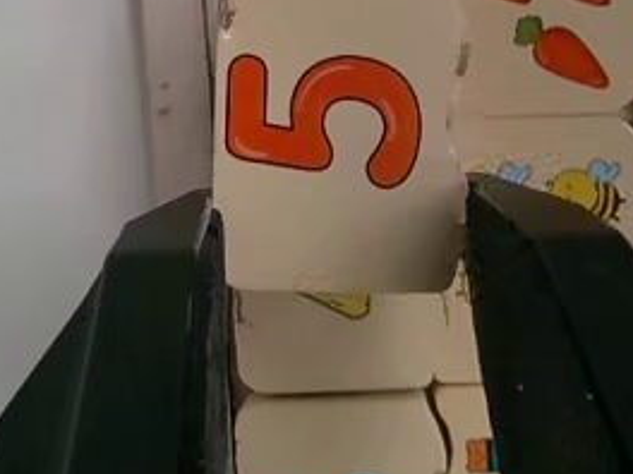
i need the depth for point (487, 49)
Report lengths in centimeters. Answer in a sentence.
Looking through the camera, point (487, 49) is about 12.1 centimeters away.

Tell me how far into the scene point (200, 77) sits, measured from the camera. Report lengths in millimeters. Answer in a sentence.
Point (200, 77) appears at a camera distance of 123 millimeters.

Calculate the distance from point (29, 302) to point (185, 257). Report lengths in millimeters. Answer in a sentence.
As the crow flies, point (29, 302) to point (185, 257) is 58 millimeters.

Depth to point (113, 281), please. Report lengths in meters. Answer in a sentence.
Point (113, 281) lies at roughly 0.078 meters from the camera.

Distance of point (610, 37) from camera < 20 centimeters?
Yes

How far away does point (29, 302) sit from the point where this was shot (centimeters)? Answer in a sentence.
The depth of point (29, 302) is 13.1 centimeters.

